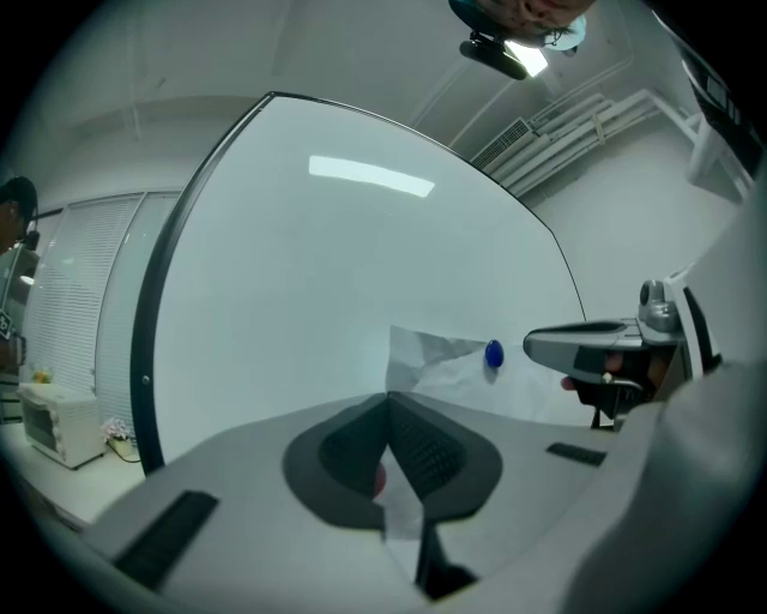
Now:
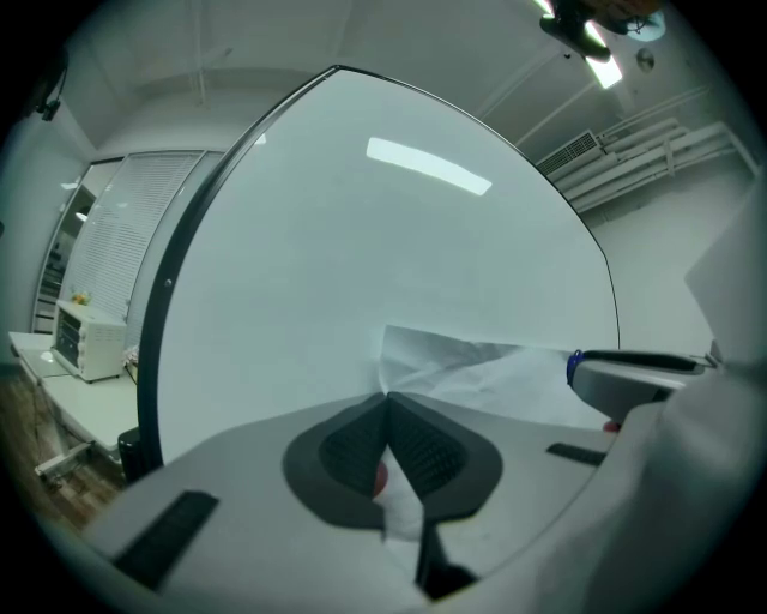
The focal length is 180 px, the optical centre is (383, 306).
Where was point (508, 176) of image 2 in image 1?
[450, 174]
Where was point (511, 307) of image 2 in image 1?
[471, 304]
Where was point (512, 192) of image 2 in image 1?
[455, 190]
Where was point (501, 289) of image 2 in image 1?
[459, 290]
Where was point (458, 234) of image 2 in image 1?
[409, 247]
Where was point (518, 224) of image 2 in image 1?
[465, 221]
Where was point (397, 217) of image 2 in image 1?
[347, 245]
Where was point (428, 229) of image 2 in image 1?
[380, 250]
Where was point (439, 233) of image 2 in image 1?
[391, 251]
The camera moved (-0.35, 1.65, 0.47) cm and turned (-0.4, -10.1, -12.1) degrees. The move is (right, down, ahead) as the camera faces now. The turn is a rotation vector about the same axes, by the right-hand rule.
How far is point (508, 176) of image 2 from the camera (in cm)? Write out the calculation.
Match in image 1: (450, 174)
Lens distortion: too large to triangulate
Estimated depth ≈ 19.4 cm
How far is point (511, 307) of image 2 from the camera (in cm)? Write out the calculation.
Match in image 1: (471, 304)
Lens distortion: too large to triangulate
Estimated depth ≈ 14.0 cm
